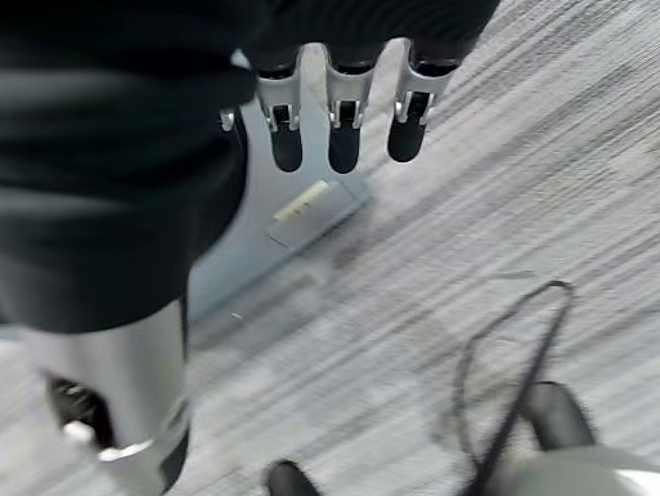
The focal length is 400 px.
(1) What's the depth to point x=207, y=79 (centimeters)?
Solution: ~5.5 cm
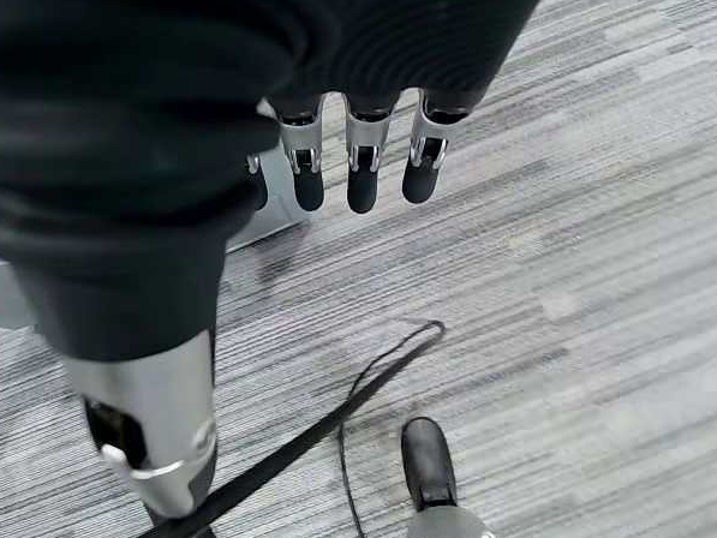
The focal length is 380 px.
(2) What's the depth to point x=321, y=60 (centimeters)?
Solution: ~7.2 cm
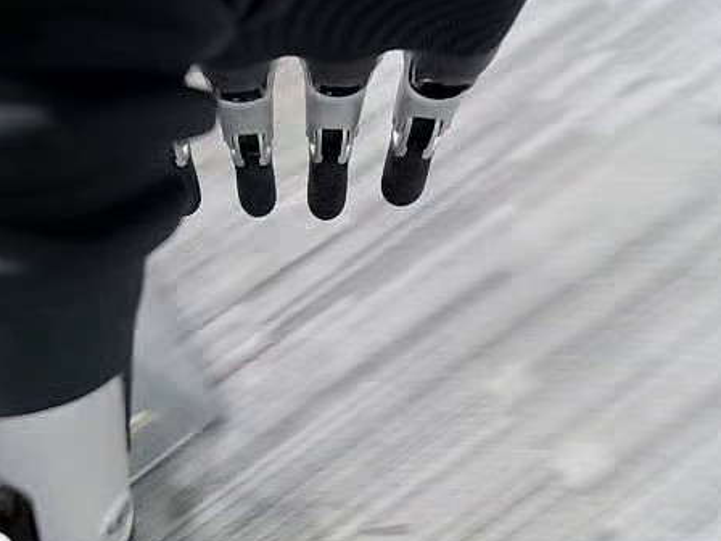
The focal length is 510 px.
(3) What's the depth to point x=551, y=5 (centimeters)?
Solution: ~89.6 cm
